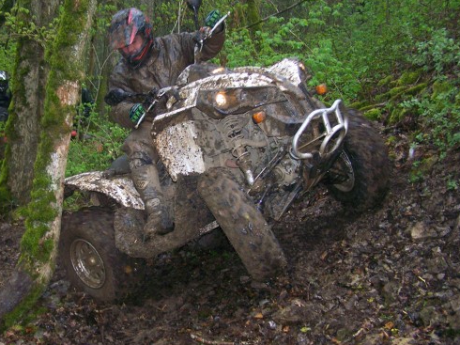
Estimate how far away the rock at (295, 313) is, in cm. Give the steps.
Opposite edges: (272, 316), (319, 313)
Real span ~ 34.0 cm
Span in pixels = sqrt((319 - 272)**2 + (316 - 313)**2) = 47 px
Focal length ~ 540 px
Depth = focal length * real span / span in pixels = 540 * 34.0 / 47 = 390.6 cm
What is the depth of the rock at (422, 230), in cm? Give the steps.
Opposite edges: (409, 234), (436, 231)
Real span ~ 21.0 cm
Span in pixels = sqrt((436 - 409)**2 + (234 - 231)**2) = 27 px
Depth = focal length * real span / span in pixels = 540 * 21.0 / 27 = 420.0 cm
